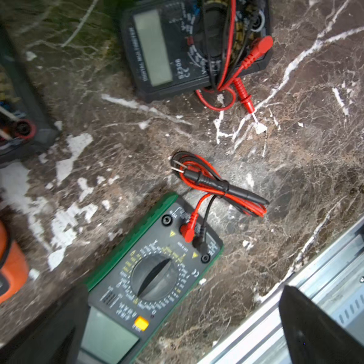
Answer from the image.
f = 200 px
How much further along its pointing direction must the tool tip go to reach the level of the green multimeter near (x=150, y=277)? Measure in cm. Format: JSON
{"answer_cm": 6.6}
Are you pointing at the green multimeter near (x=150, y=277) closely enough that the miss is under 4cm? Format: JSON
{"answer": false}
